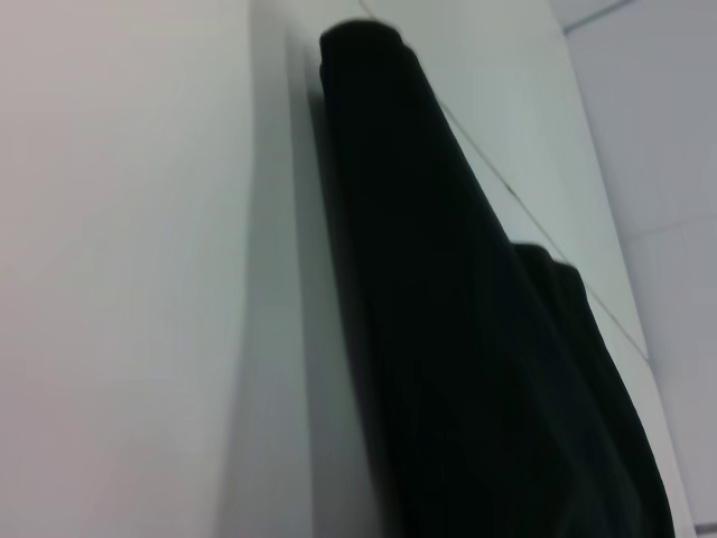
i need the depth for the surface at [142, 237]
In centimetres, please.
Approx. 17.7cm

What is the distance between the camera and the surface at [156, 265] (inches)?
Approx. 7.0in

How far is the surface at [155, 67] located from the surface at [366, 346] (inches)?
Approx. 4.8in

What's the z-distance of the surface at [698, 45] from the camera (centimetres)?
Approx. 100.4cm

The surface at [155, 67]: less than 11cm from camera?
Nope

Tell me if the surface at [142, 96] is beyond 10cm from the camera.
Yep

